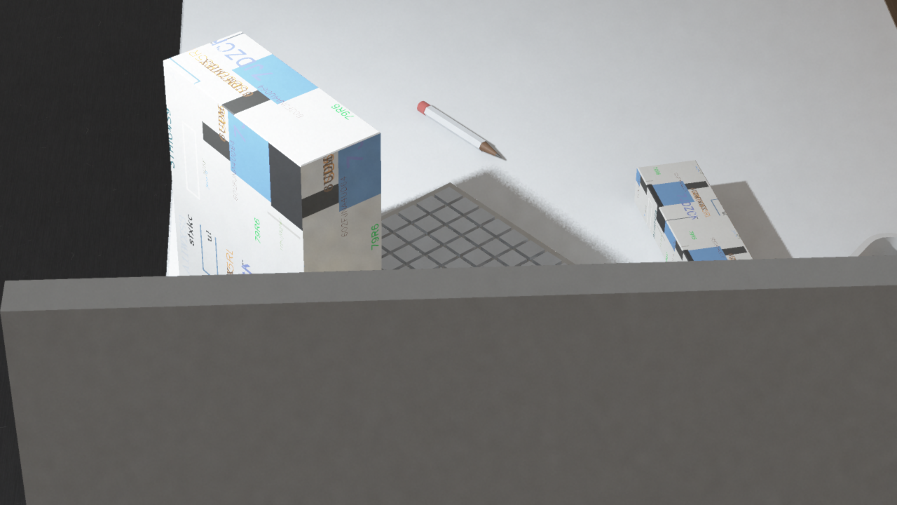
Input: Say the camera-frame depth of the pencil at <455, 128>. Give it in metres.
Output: ~1.87 metres
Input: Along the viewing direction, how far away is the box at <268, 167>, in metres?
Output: ~1.51 metres
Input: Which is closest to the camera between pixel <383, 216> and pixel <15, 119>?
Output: pixel <383, 216>
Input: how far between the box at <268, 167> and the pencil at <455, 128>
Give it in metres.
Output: ~0.39 metres
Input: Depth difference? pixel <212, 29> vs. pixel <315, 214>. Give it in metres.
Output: ~0.51 metres
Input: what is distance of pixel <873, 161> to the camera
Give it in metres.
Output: ~1.86 metres
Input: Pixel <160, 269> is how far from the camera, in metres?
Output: ~3.18 metres
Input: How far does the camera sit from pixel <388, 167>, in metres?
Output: ~1.84 metres
